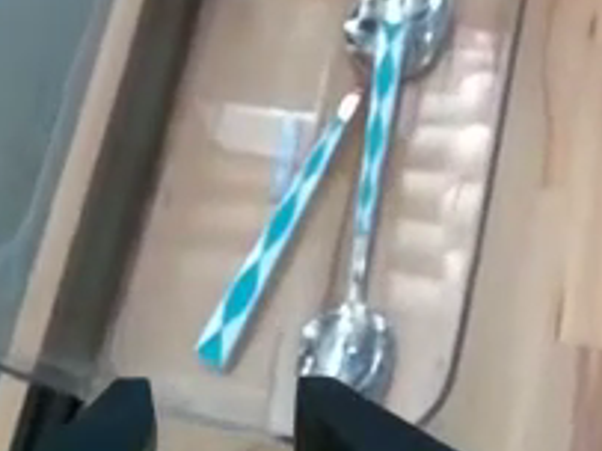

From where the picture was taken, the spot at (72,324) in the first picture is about 16.4 inches away.
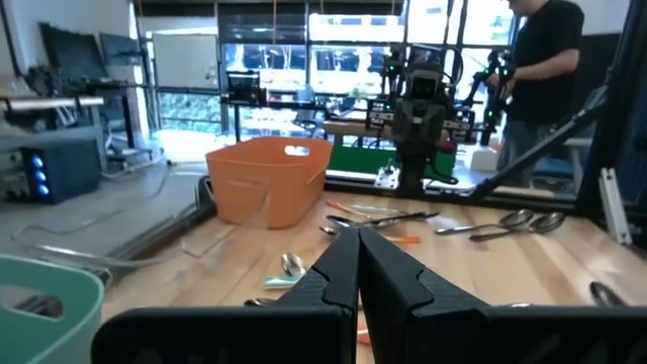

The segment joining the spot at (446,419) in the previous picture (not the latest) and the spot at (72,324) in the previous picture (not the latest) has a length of 6.4 inches.
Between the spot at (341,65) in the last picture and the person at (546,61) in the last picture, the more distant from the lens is the spot at (341,65) in the last picture.
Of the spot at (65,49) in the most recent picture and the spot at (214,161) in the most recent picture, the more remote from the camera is the spot at (65,49) in the most recent picture.
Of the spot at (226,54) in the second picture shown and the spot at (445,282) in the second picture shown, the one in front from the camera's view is the spot at (445,282) in the second picture shown.
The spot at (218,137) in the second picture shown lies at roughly 170.3 inches from the camera.
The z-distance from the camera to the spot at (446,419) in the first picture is 15.3 inches.
